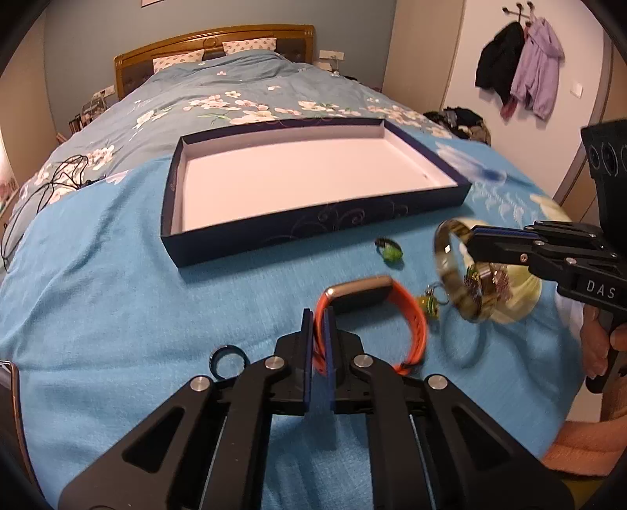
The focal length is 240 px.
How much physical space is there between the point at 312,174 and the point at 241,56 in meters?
1.84

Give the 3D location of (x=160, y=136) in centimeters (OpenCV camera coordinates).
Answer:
(-36.1, -26.8, 42.5)

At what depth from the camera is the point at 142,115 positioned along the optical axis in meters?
0.61

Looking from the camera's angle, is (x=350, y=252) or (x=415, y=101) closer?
(x=350, y=252)

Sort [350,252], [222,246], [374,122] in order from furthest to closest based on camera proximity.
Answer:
[374,122] > [350,252] > [222,246]

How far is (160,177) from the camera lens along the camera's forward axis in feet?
0.79

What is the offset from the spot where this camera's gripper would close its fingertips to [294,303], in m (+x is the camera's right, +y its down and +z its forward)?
(-0.014, -0.001, 0.028)

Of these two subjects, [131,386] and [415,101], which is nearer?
[131,386]

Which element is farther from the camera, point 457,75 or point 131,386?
point 457,75

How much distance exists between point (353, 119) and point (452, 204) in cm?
20.2

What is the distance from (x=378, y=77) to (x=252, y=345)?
2.87 meters

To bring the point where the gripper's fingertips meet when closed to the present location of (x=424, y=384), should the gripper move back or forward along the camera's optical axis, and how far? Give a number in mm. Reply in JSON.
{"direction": "back", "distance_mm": 64}

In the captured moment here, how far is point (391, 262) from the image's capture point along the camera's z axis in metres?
0.19

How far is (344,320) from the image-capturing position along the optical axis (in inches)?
6.00

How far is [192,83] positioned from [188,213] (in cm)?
122.5

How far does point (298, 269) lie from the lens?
0.18 metres

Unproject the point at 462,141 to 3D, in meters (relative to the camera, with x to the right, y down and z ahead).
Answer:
(0.344, -0.263, 0.448)

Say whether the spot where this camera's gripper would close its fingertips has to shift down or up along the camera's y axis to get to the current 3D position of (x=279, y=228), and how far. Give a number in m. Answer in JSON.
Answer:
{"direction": "up", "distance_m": 0.053}

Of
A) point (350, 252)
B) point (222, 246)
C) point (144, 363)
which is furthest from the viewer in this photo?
point (350, 252)

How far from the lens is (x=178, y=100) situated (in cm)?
62.7

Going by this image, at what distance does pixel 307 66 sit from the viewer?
1453 millimetres

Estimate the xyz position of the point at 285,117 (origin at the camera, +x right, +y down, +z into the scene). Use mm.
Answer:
(-81, -352, 559)

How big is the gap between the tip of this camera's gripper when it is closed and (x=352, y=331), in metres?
0.03

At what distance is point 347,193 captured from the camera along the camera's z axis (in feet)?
0.80

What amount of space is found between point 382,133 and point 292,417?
38.6 centimetres

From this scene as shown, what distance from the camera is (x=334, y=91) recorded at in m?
0.95

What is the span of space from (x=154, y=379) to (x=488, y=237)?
218 millimetres
